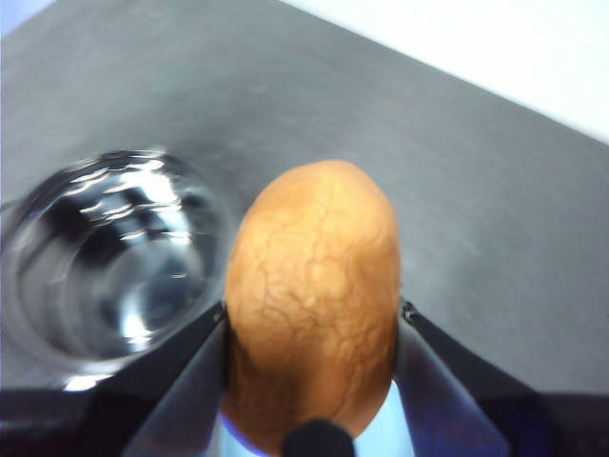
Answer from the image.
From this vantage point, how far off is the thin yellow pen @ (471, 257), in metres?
not in the image
At which pixel can you see the orange-brown potato, and how far away, in metres?
(312, 276), 0.104 m
